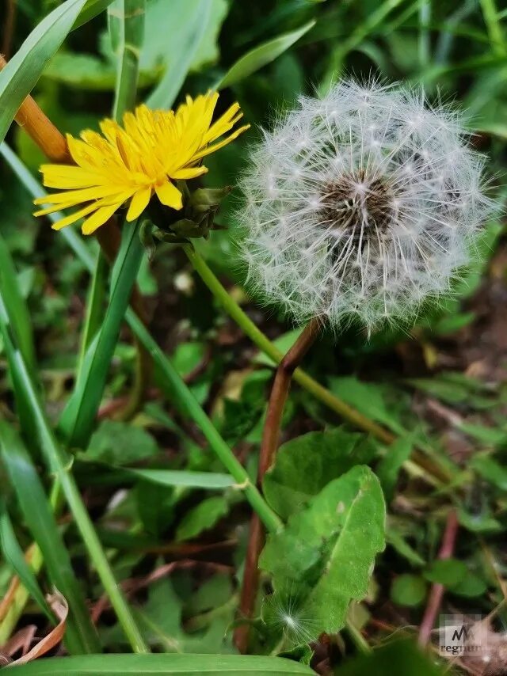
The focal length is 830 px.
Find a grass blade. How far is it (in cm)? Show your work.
Location: (102, 345)
Endpoints: (72, 445), (135, 225)
Span in pixels = √((135 − 72)² + (445 − 225)²) = 229 px
Real span ≈ 4.2 cm
Depth = focal length × real span ÷ span in pixels = 830 × 4.2 ÷ 229 = 15.2 cm
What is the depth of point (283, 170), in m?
0.145
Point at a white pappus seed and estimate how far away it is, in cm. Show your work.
Location: (360, 206)
Endpoints: (258, 291), (460, 120)
Span in pixels = √((460 − 258)² + (291 − 120)²) = 265 px
Real span ≈ 4.5 cm
Depth = focal length × real span ÷ span in pixels = 830 × 4.5 ÷ 265 = 14.1 cm
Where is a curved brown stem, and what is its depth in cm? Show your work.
Location: (264, 464)
Endpoints: (236, 647), (312, 319)
Span in pixels = √((312 − 236)² + (647 − 319)²) = 337 px
Real span ≈ 6.2 cm
Depth = focal length × real span ÷ span in pixels = 830 × 6.2 ÷ 337 = 15.3 cm
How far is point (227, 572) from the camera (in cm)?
17.4
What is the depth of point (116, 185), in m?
0.136
